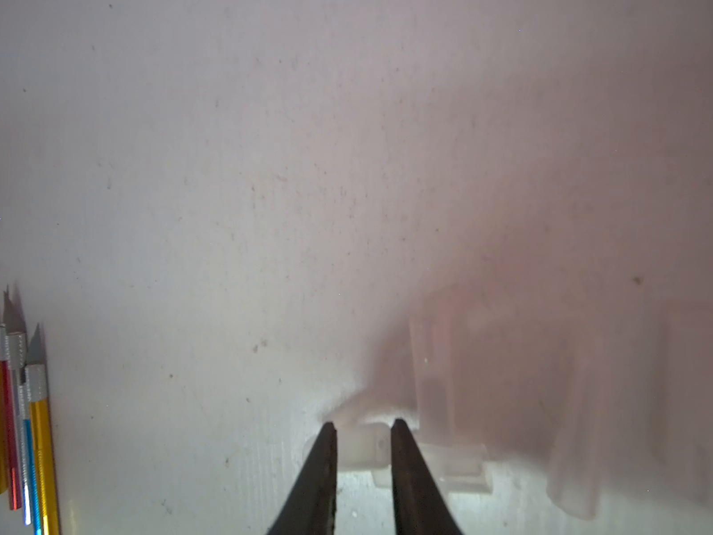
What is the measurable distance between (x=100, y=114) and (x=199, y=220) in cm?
8.2

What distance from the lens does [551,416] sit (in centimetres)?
9.3

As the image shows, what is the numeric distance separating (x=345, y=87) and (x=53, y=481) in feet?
0.906

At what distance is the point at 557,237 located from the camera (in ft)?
0.292

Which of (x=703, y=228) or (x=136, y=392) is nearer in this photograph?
(x=703, y=228)

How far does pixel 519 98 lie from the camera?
9.0 cm

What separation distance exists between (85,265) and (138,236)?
4.5cm

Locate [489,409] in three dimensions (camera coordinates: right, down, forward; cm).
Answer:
(4.5, 4.5, 10.0)

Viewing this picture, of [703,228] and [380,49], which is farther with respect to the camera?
[380,49]

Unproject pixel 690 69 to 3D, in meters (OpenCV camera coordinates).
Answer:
(0.088, -0.048, 0.075)

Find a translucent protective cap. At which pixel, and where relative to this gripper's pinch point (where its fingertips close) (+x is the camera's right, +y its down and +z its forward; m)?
(363,446), offset (-0.001, 0.015, 0.023)

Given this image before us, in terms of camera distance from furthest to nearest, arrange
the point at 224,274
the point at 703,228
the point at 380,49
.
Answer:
the point at 224,274 > the point at 380,49 > the point at 703,228

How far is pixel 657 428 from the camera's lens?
83 millimetres

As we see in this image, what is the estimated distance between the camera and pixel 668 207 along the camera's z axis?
0.079 meters

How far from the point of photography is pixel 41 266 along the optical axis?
183mm

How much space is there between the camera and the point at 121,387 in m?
0.166

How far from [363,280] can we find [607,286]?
0.249ft

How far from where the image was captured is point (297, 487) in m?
0.066
